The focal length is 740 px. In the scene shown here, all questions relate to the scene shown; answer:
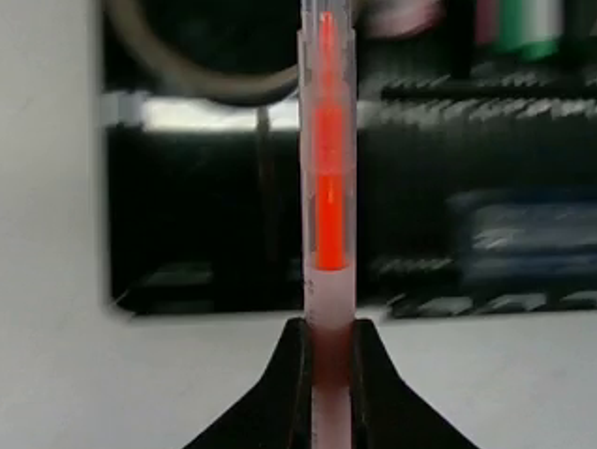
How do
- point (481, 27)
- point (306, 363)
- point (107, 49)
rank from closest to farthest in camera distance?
1. point (306, 363)
2. point (107, 49)
3. point (481, 27)

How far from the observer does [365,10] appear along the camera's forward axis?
0.266 meters

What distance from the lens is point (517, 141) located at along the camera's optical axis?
0.949ft

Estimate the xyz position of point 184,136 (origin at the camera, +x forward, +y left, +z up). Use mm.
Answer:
(284, 43, 33)

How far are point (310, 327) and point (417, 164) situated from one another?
0.168 meters

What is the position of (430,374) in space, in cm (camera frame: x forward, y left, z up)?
(30.3, -5.5, -6.2)

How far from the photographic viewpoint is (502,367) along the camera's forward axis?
1.000 ft

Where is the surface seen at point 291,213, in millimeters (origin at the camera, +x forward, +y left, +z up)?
(290, 2, 4)

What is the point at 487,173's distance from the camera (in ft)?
0.954

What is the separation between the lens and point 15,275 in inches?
11.35

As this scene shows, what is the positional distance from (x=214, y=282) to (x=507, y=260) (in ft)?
0.357

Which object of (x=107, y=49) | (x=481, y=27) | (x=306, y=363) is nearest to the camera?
(x=306, y=363)

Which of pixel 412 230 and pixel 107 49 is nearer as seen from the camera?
pixel 107 49

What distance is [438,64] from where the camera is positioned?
0.282 m

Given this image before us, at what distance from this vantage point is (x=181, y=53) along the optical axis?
285mm

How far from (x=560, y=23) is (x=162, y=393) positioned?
21.3 cm

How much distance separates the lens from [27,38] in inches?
11.05

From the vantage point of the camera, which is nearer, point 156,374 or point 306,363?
point 306,363

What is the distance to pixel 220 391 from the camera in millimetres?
298

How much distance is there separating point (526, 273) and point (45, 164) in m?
0.184

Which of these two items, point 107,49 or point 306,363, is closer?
point 306,363

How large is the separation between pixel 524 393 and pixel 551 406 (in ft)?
0.044

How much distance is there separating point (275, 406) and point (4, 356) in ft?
0.731
